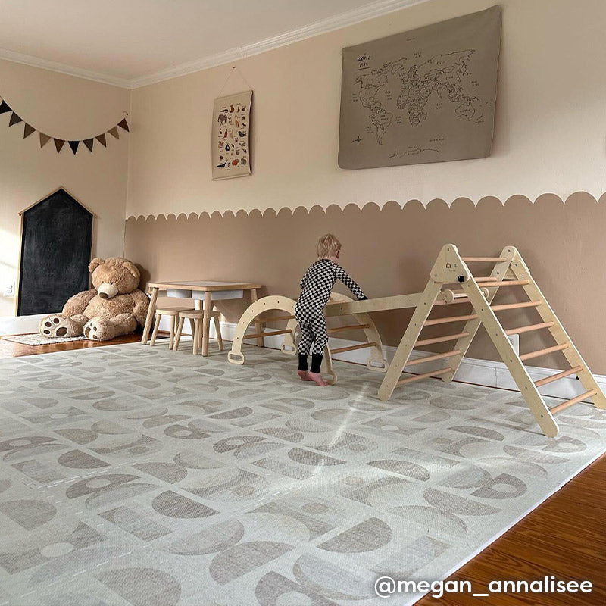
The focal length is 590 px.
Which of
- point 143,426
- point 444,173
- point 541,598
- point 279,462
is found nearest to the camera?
point 541,598

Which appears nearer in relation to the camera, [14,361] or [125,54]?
[14,361]

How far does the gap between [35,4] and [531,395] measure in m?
3.96

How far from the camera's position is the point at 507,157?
3.35 metres

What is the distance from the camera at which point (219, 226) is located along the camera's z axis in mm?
4973

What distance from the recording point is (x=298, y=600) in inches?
49.5

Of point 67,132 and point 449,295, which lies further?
point 67,132

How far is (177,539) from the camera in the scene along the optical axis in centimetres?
150

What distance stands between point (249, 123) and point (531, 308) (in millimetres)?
2650

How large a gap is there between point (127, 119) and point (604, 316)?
4639mm

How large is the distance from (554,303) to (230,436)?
1951mm

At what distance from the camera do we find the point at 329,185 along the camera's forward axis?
4184 millimetres

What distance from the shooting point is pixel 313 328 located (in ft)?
11.1

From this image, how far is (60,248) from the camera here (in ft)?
17.4

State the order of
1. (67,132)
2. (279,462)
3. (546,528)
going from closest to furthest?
(546,528)
(279,462)
(67,132)

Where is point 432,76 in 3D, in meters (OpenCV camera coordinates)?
(0.79, -1.38, 3.58)

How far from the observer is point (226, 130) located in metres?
4.87

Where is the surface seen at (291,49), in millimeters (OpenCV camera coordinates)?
(-88, -1905, 4418)

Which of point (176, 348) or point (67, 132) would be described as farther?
point (67, 132)

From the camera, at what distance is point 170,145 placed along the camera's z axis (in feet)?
17.7

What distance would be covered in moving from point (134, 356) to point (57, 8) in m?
2.44

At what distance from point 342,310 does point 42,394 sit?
167 centimetres

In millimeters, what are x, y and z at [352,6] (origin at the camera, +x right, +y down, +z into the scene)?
(326, -1950, 3863)
